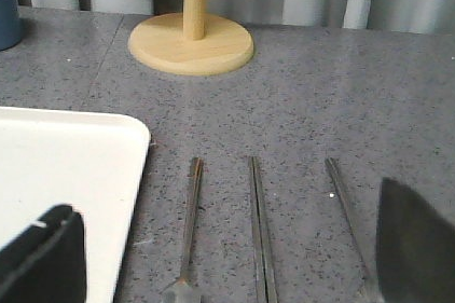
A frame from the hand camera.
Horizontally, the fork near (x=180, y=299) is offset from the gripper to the left.
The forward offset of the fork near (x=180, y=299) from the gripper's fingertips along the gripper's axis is 168 mm.
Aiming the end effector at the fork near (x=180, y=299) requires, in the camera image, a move down.
